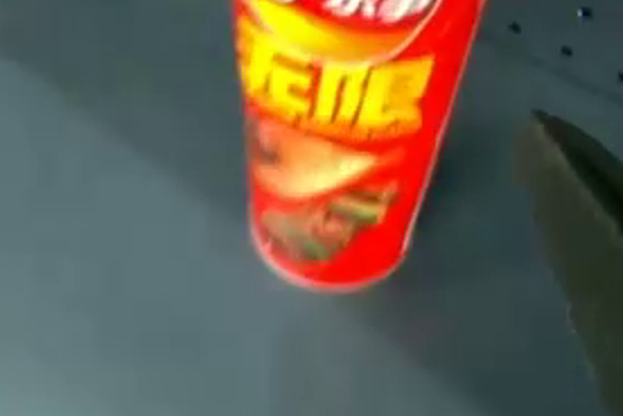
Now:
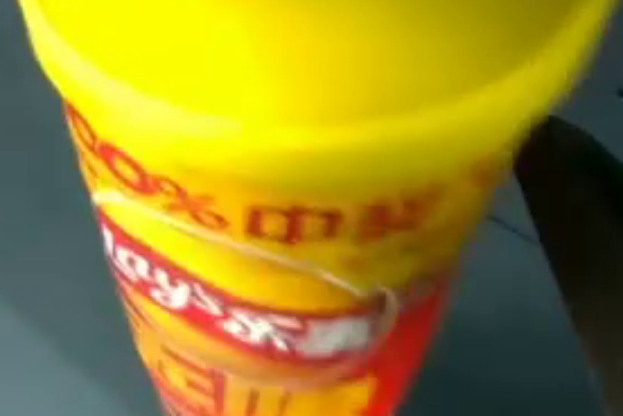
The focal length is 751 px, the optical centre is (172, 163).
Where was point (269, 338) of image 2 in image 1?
[362, 4]
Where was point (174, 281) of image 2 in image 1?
out of view
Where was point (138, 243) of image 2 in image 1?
out of view
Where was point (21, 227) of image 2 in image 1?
[108, 72]
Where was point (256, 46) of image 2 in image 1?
out of view
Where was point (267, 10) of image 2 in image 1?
out of view
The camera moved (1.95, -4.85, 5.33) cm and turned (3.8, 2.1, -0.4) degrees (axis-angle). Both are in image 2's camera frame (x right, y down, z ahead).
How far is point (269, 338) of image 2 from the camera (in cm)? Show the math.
Same point in image 1: (362, 4)
Lens distortion: small
With the camera's turn undone = (362, 4) rotated by (-3.8, -2.1, 0.4) degrees = (332, 58)
Parallax in y = 58 - 338 = -280 px
Pixels from centre = 58 - 163 = -105 px
Depth = (focal length * move down - pixels from centre * move ahead) / parallax = (751 * (-4.85) - (-105) * 5.33) / (-280) = (-3642.35 - (-559.65)) / (-280) = -3082.7 / (-280) = 11.0 cm
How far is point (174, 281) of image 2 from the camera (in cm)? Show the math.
Same point in image 1: out of view, so can't triangulate
Depth by eye ~ 10.7 cm
